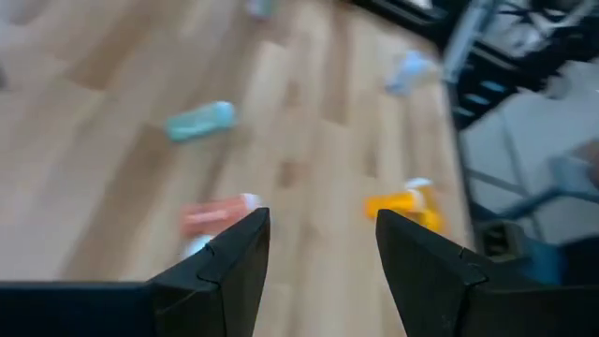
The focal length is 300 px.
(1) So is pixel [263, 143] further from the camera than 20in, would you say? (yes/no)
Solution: No
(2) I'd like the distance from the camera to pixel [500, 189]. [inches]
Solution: Approx. 73.5in
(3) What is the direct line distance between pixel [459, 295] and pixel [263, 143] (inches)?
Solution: Approx. 11.2in
